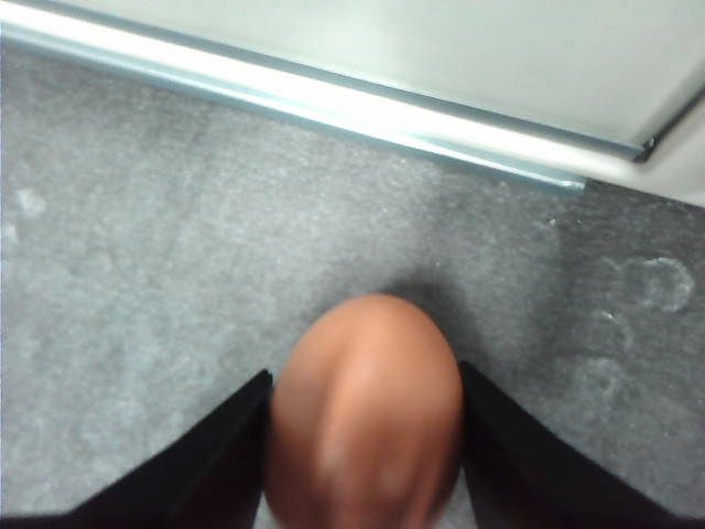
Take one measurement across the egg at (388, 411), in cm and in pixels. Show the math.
Real size ≈ 3.8 cm
Opposite edges: (270, 411), (462, 411)
Apparent size = 462 - 270 = 192 px
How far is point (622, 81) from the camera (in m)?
0.084
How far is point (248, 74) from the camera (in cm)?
12.2
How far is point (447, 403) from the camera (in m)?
0.096
